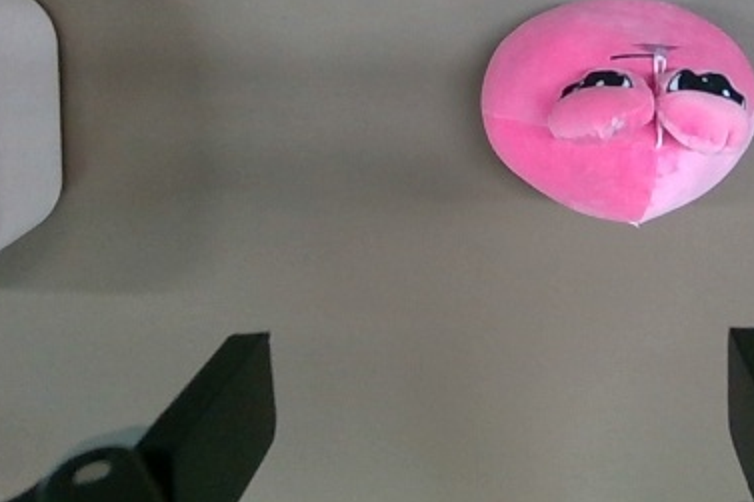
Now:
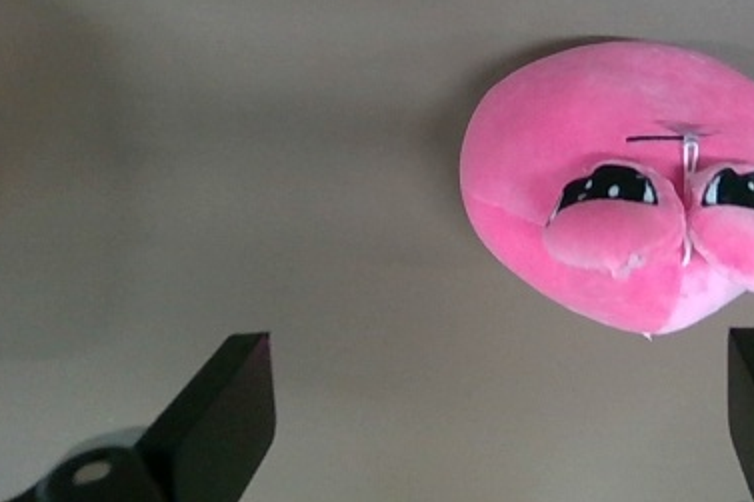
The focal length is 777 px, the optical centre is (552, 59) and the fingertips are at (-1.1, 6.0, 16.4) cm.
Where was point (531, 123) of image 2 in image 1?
[536, 52]
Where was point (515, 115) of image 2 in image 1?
[524, 48]
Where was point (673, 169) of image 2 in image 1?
[646, 74]
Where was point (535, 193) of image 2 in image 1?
[540, 100]
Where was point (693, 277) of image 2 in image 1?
[665, 158]
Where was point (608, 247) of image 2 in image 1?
[596, 115]
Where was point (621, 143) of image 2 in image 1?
[606, 60]
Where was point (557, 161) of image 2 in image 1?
[557, 76]
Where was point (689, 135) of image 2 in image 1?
[658, 52]
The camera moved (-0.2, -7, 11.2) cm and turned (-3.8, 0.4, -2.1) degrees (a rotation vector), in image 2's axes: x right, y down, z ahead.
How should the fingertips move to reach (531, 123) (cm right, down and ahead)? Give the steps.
Same point in image 1: (536, 52)
Lens distortion: small
Corrected for the turn = (536, 52) rotated by (3.8, -0.4, 2.1) degrees = (532, 0)
Disparity in y = 0 − 123 = -123 px
Pixels from centre = 0 − 59 = -59 px
Depth = (focal length × move down − pixels from centre × move ahead) / disparity = (777 × (-7) − (-59) × 11.2) / (-123) = (-5439 − (-660.8)) / (-123) = -4778.2 / (-123) = 38.8 cm
Right of the camera = (x − centre x) × depth / focal length = (531 − 552) × 38.8 / 777 = -1.0 cm
Down from the camera = (y − centre y) × depth / focal length = (123 − 59) × 38.8 / 777 = 3.2 cm
Offset = (right, down, depth) − fingertips = (-1.0, 3.2, 38.8) − (-1.1, 6.0, 16.4) = (0.1, -2.8, 22.4) cm
Between the fingers? no
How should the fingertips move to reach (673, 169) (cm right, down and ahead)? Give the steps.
Same point in image 1: (646, 74)
Lens distortion: small
Corrected for the turn = (646, 74) rotated by (3.8, -0.4, 2.1) degrees = (641, 26)
Disparity in y = 26 − 169 = -143 px
Pixels from centre = 26 − 59 = -33 px
Depth = (focal length × move down − pixels from centre × move ahead) / disparity = (777 × (-7) − (-33) × 11.2) / (-143) = (-5439 − (-369.6)) / (-143) = -5069.4 / (-143) = 35.5 cm
Right of the camera = (x − centre x) × depth / focal length = (673 − 552) × 35.5 / 777 = 5.5 cm
Down from the camera = (y − centre y) × depth / focal length = (169 − 59) × 35.5 / 777 = 5.0 cm
Offset = (right, down, depth) − fingertips = (5.5, 5.0, 35.5) − (-1.1, 6.0, 16.4) = (6.6, -1.0, 19.1) cm
Between the fingers? no
